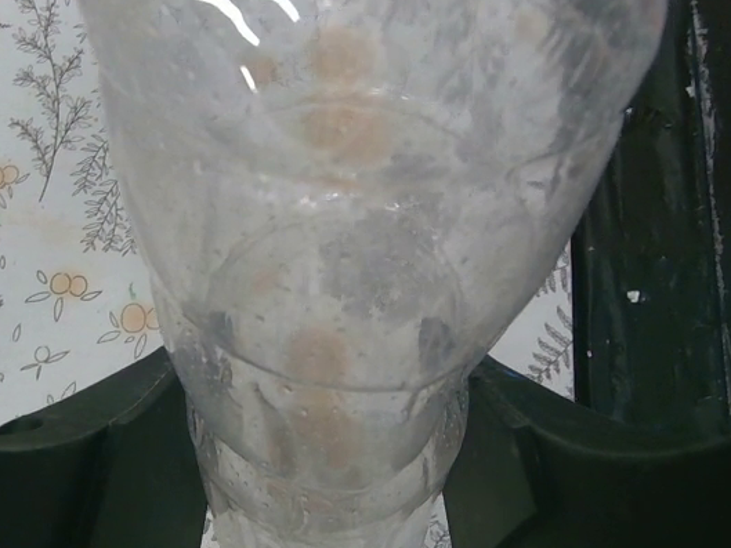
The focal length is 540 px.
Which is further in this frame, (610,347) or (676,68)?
(676,68)

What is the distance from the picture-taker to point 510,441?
7.9 centimetres

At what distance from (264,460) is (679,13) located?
320mm

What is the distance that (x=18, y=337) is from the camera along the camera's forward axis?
22.6 cm

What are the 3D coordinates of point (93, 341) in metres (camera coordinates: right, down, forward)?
(-0.119, 0.030, 0.229)

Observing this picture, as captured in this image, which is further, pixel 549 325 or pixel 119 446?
pixel 549 325

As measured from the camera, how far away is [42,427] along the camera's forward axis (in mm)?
72

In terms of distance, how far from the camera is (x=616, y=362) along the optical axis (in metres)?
0.253

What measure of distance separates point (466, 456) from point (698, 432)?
0.631 ft

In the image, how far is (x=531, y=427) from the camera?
0.079m

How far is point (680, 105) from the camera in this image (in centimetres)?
27.9

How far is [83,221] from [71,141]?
0.131 feet

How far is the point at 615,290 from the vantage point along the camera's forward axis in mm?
259

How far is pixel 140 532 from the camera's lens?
0.079 meters

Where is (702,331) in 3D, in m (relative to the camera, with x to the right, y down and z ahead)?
(0.155, 0.027, 0.258)

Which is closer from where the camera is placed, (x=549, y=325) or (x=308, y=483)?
(x=308, y=483)

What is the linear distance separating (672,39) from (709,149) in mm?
62
